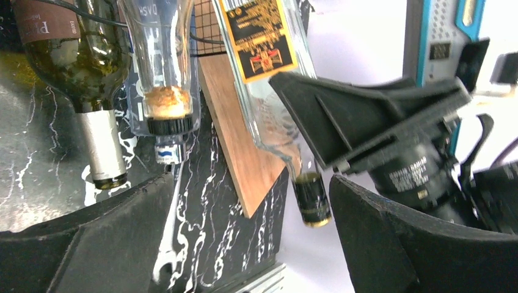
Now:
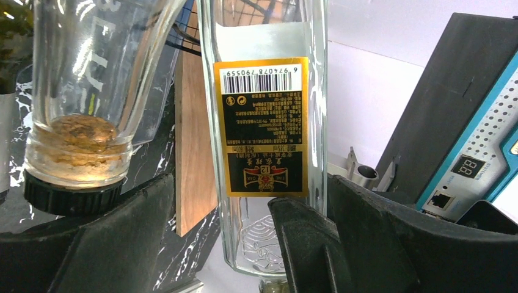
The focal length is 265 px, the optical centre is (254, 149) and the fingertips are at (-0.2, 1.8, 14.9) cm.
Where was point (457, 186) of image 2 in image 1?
[439, 71]
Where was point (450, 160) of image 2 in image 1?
[423, 51]
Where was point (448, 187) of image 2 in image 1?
[433, 75]
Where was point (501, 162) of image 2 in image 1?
[462, 36]
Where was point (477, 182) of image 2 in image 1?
[452, 60]
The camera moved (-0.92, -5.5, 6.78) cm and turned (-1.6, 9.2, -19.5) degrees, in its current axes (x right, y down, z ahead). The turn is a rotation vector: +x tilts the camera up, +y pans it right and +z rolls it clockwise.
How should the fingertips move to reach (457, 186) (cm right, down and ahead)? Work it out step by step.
Same point in image 1: (439, 71)
Lens distortion: small
Without the rotation = (439, 71) rotated by (1.6, -9.2, 19.5) degrees = (398, 125)
Parallax in y = 125 - 186 = -61 px
Pixels from centre = 125 - 149 = -24 px
Depth = (focal length · move down - pixels from centre · move ahead) / parallax = (265 · (-5.5) - (-24) · 6.78) / (-61) = (-1457.5 - (-162.72)) / (-61) = -1294.78 / (-61) = 21.2 cm
Right of the camera ≈ 16.5 cm
Down from the camera ≈ 3.1 cm
Offset = (right, down, depth) - fingertips = (16.5, 3.1, 21.2) - (-0.2, 1.8, 14.9) = (16.7, 1.3, 6.3) cm
Between the fingers? no
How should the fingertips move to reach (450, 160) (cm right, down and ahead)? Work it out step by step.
Same point in image 1: (423, 51)
Lens distortion: small
Without the rotation = (423, 51) rotated by (1.6, -9.2, 19.5) degrees = (391, 102)
Parallax in x = 391 - 450 = -59 px
Pixels from centre = 391 - 254 = 137 px
Depth = (focal length · move right - pixels from centre · move ahead) / parallax = (265 · (-0.92) - 137 · 6.78) / (-59) = (-243.8 - 928.86) / (-59) = -1172.66 / (-59) = 19.9 cm
Right of the camera ≈ 15.0 cm
Down from the camera ≈ 0.9 cm
Offset = (right, down, depth) - fingertips = (15.0, 0.9, 19.9) - (-0.2, 1.8, 14.9) = (15.2, -0.9, 5.0) cm
Between the fingers? no
